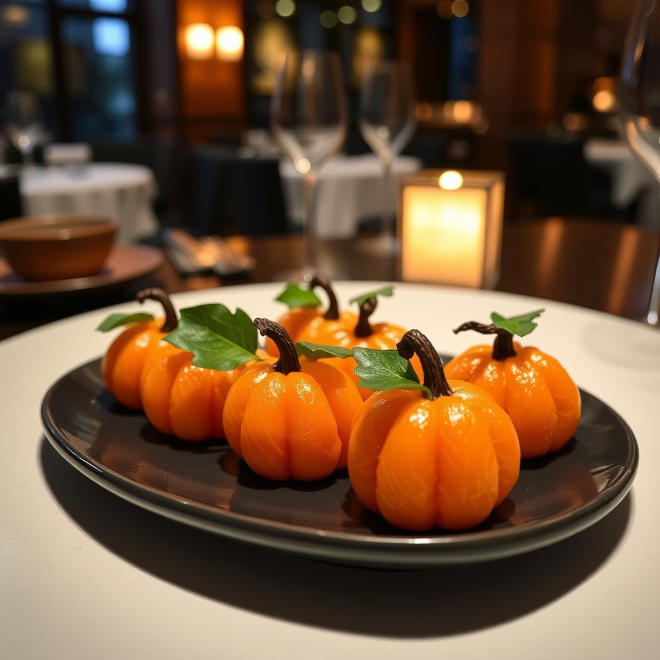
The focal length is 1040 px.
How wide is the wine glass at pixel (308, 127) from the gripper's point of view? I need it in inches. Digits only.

2.7

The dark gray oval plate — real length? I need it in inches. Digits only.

9.2

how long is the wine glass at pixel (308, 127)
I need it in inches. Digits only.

8.3

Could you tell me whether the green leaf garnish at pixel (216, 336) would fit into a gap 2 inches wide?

yep

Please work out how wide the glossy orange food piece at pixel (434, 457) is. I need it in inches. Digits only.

2.6

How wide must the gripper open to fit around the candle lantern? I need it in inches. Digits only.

3.6

